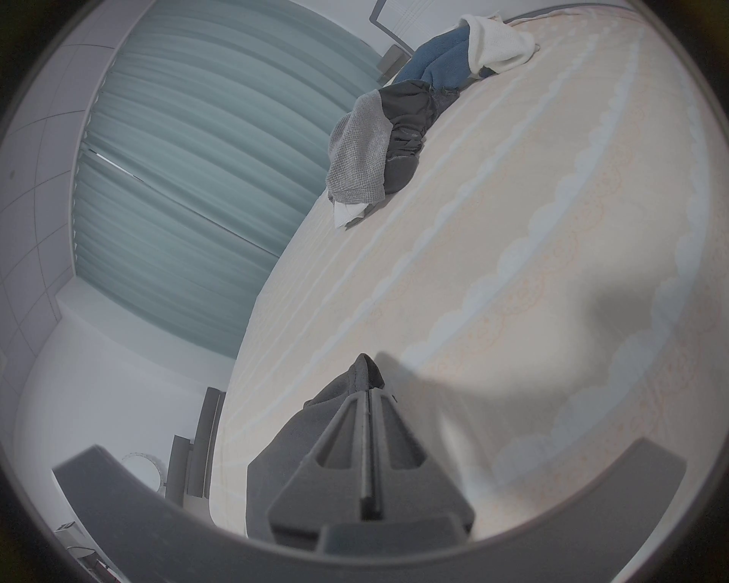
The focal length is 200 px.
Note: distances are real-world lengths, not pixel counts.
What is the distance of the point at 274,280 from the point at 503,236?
0.97m

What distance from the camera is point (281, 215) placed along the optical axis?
1353mm

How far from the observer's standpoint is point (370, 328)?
163 millimetres

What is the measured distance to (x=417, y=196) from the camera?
197 millimetres

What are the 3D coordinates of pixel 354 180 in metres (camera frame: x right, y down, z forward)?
(-0.012, -0.141, 0.230)

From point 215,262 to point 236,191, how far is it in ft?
2.11

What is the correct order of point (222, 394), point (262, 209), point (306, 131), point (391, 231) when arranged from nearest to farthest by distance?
1. point (391, 231)
2. point (306, 131)
3. point (262, 209)
4. point (222, 394)

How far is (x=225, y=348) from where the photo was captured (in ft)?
6.68

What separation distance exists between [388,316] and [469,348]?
70 millimetres

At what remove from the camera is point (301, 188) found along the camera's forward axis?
4.182ft

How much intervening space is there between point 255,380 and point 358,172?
1.552 feet

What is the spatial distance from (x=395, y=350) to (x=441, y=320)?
0.127 feet

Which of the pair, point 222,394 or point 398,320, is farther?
point 222,394

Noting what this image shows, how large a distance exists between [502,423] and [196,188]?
1.85m

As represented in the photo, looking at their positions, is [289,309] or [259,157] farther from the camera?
[259,157]

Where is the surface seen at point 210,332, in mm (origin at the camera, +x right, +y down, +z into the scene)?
(-1728, 453, 1854)

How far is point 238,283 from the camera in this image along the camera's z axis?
62.73 inches

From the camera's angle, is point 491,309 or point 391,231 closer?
point 491,309

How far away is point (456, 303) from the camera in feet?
0.36

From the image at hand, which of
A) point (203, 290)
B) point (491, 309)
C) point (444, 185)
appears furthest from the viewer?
point (203, 290)

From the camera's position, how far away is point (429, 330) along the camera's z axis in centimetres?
11.8

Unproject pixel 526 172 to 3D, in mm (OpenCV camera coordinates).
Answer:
(111, -81, 98)

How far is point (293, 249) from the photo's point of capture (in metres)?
0.83
